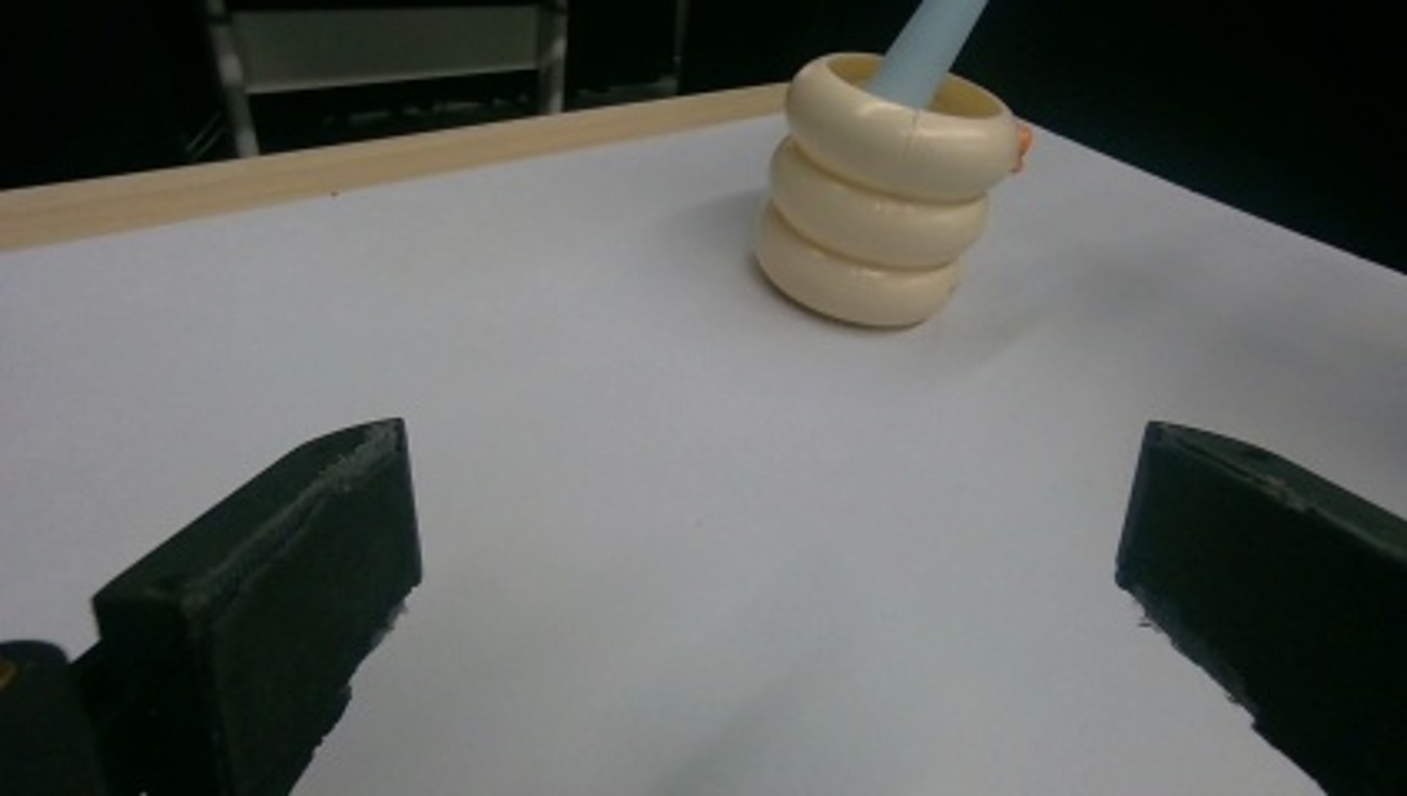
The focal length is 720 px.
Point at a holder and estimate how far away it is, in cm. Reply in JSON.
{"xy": [887, 190], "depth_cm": 29.5}
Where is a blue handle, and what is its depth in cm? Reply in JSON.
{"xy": [930, 41], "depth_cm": 29.9}
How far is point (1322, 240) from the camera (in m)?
0.62
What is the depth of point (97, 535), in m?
0.19
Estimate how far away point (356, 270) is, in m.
0.30
